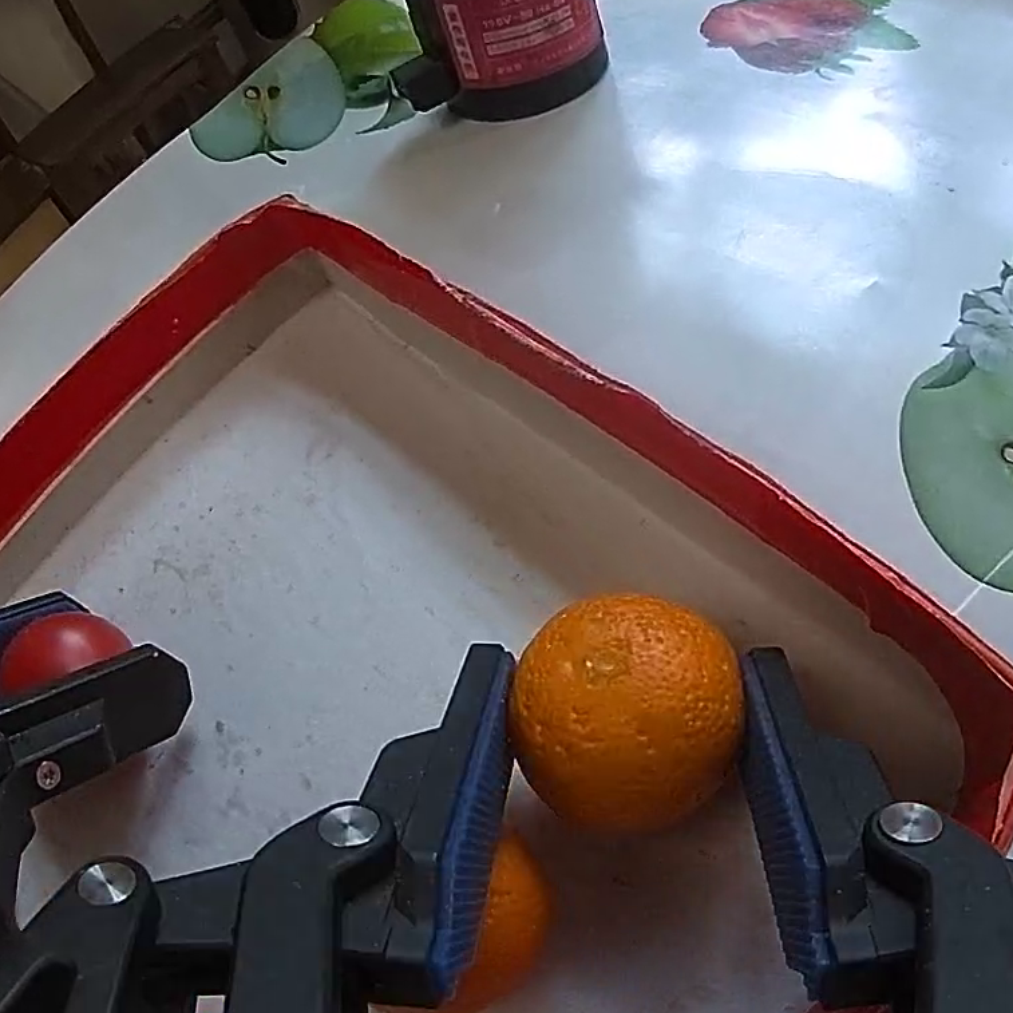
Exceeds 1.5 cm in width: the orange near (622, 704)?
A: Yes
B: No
A
